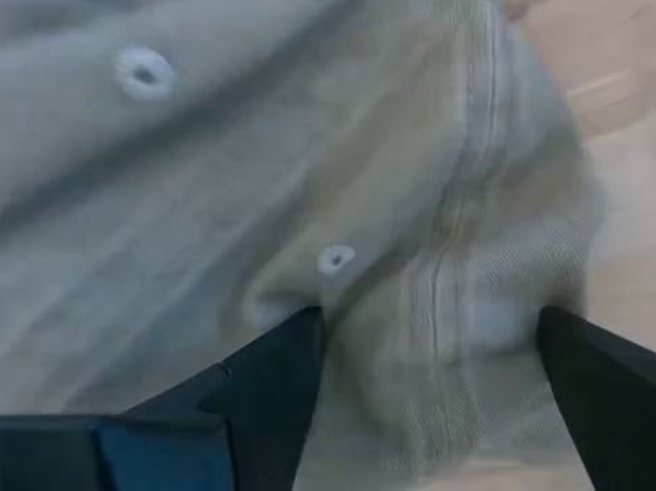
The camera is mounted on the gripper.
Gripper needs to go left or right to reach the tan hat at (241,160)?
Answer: left
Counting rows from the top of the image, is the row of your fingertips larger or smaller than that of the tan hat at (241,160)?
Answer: larger
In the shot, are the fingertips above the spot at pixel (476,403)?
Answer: yes
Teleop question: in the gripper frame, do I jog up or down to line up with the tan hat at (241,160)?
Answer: up
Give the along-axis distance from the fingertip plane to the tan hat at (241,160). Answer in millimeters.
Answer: approximately 19 mm
